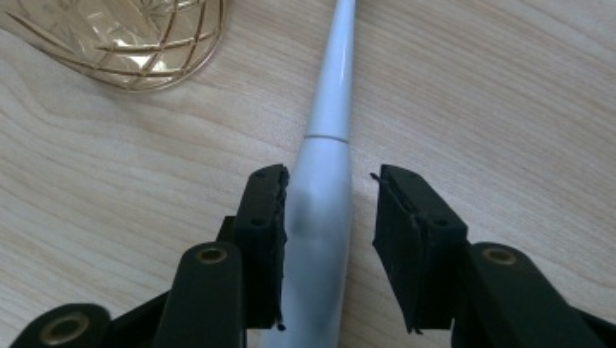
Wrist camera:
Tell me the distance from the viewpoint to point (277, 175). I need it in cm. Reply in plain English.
From where the picture was taken, point (277, 175) is about 9.7 centimetres away.
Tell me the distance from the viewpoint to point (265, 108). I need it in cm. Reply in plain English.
From where the picture was taken, point (265, 108) is about 14.3 centimetres away.
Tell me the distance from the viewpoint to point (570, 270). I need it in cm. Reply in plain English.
From where the picture was taken, point (570, 270) is about 13.1 centimetres away.
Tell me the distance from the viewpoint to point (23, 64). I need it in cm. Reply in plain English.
From where the picture was taken, point (23, 64) is about 14.9 centimetres away.
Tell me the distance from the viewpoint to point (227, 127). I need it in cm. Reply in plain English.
From where the picture was taken, point (227, 127) is about 14.2 centimetres away.
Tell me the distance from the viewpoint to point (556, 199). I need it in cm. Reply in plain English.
From where the picture was taken, point (556, 199) is about 13.4 centimetres away.
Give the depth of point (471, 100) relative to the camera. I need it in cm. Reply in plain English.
The range from the camera to point (471, 100) is 14.0 centimetres.
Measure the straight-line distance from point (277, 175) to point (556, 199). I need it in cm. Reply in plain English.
The distance of point (277, 175) from point (556, 199) is about 10.4 centimetres.
